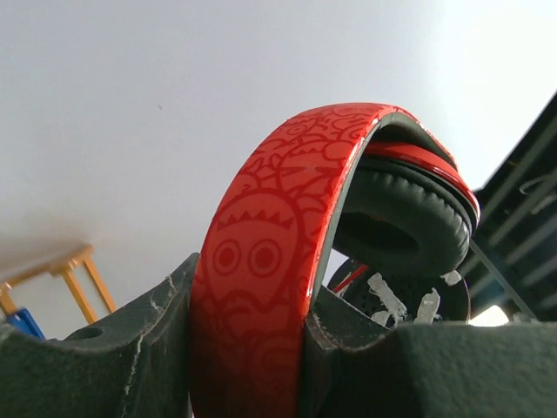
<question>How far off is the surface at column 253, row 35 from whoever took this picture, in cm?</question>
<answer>~42.9cm</answer>
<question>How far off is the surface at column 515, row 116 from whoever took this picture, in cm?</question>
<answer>~84.0cm</answer>
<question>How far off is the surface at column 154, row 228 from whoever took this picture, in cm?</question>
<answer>~62.8cm</answer>
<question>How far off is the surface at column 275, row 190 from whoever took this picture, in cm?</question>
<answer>~10.4cm</answer>
